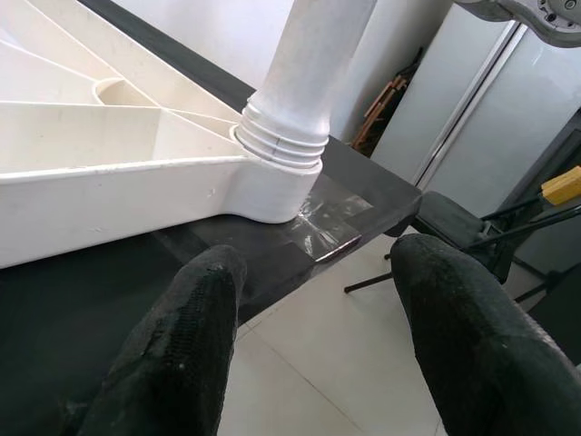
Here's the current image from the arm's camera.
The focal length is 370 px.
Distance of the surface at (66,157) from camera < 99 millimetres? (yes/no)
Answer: No.
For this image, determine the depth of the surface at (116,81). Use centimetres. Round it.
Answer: 23 centimetres.
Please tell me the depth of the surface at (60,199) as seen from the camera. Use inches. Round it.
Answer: 5 inches.
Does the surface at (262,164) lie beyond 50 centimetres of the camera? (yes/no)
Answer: No.
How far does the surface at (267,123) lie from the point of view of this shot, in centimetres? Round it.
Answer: 21 centimetres.
